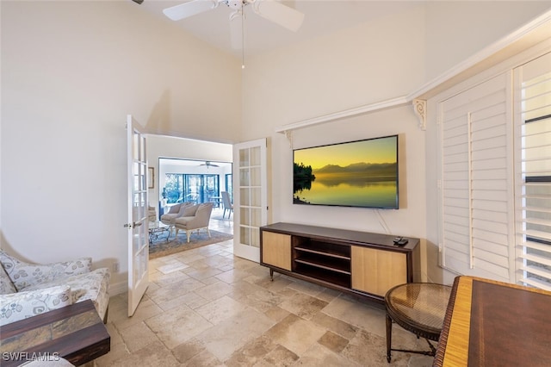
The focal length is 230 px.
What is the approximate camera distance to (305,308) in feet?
8.09

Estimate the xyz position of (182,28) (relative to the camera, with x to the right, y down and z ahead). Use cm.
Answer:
(-140, -234, 343)

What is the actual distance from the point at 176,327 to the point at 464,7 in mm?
3962

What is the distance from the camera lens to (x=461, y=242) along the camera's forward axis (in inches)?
81.0

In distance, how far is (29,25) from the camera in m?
2.33

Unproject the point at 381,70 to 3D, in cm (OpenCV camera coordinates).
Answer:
(132, -141, 281)

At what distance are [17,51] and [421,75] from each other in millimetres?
4228

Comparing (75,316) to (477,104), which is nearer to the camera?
(75,316)

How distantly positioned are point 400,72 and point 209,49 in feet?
9.75

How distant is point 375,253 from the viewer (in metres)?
2.31

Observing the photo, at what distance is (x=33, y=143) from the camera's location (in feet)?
7.66

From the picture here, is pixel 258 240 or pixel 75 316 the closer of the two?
pixel 75 316

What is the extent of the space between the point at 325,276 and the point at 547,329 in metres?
2.07

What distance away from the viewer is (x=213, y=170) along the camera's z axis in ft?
37.0

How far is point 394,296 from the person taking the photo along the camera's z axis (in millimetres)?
1794

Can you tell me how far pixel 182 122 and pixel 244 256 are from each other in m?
2.52

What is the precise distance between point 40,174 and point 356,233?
3.58 meters

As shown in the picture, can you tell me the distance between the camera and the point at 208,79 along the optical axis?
3.80 m

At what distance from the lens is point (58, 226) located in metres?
2.48

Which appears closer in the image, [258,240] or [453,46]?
[453,46]

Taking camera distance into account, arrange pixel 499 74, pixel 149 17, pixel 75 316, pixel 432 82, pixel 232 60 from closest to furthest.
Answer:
pixel 75 316 < pixel 499 74 < pixel 432 82 < pixel 149 17 < pixel 232 60

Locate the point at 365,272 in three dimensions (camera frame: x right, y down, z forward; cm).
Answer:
(94, 93, 237)

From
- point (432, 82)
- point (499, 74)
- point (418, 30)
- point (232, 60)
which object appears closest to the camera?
point (499, 74)
